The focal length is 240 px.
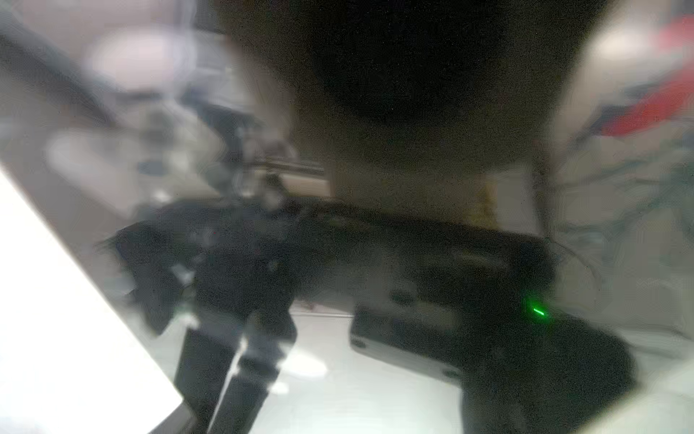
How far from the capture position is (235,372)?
0.079 metres

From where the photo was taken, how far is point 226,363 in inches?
3.16

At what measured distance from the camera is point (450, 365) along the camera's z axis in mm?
82

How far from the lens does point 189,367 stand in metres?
0.069

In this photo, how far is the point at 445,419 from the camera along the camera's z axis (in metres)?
0.082

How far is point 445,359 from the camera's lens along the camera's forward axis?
0.271ft
